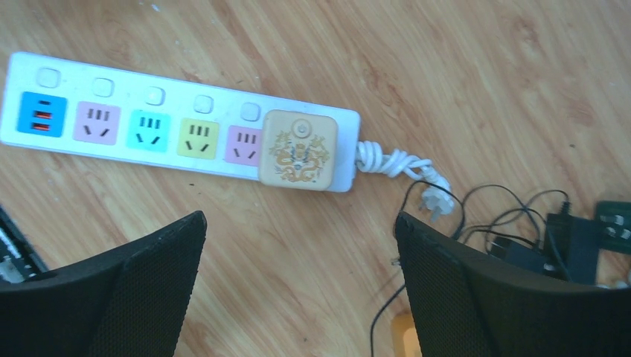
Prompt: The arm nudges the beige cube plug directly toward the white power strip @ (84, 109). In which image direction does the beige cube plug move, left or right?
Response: Left

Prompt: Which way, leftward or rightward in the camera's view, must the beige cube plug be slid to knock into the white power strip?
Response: Leftward

